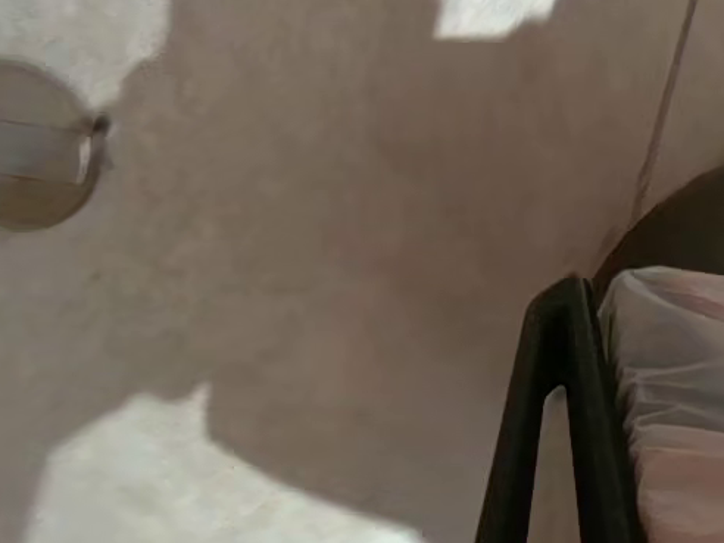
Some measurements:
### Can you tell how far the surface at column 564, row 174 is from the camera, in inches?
13.7in

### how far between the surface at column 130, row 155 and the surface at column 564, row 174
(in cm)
15.5cm

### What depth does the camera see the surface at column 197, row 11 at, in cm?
34.6cm

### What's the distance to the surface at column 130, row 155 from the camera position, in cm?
36.0cm

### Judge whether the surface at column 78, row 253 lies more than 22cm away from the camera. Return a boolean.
True

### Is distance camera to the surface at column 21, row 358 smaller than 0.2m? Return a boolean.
False

